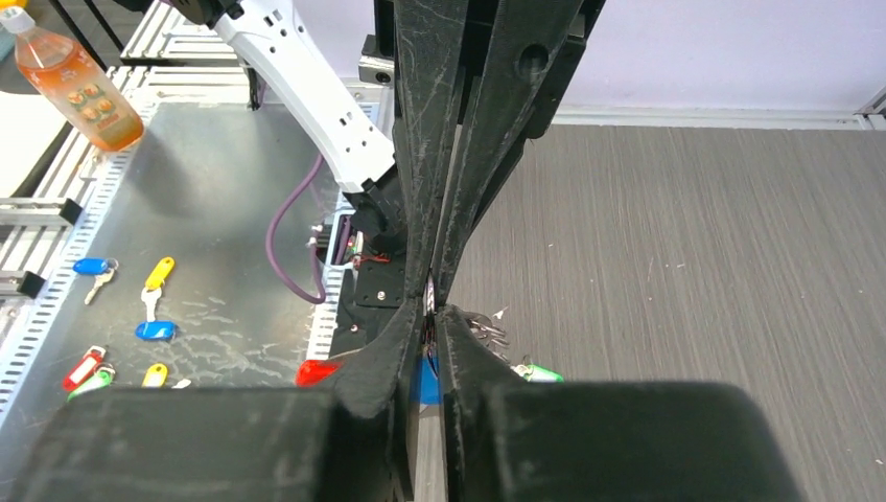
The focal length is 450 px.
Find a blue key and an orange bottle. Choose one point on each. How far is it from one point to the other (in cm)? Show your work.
Blue key: pixel (155, 329), depth ≈ 54.7 cm
Orange bottle: pixel (56, 65), depth ≈ 57.2 cm
Difference in the image plane ≈ 36.3 cm
Depth difference = 57.2 − 54.7 = 2.5 cm
Distance = √(difference in the image plane² + depth difference²) = √(36.3² + 2.5²) = 36.4 cm
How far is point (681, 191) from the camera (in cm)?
63.4
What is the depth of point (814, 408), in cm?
49.0
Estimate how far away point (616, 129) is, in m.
0.69
